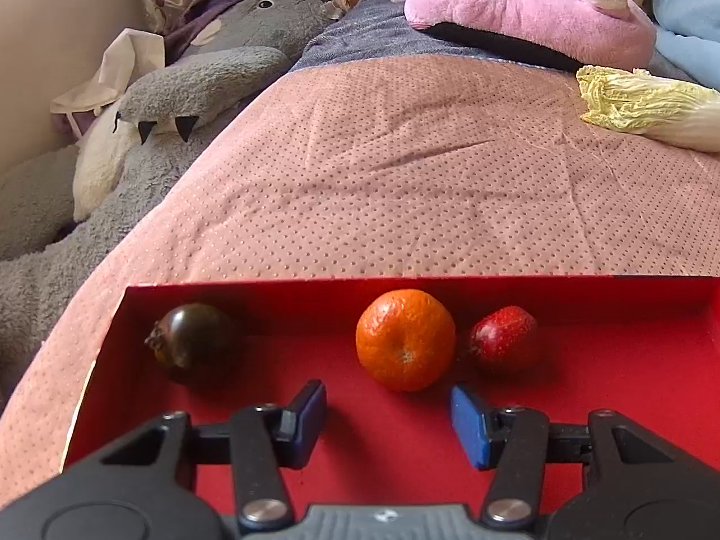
Query: Which side edge of the image, left or right, would the red tray seen at (672, 352) reach first if pushed sideways along the shortest route out? Format: JSON
Result: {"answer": "right"}
Query: With x growing to the right, is centre_x minus the red tray seen at (672, 352)'s x less than zero? Format: JSON
Result: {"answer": "yes"}
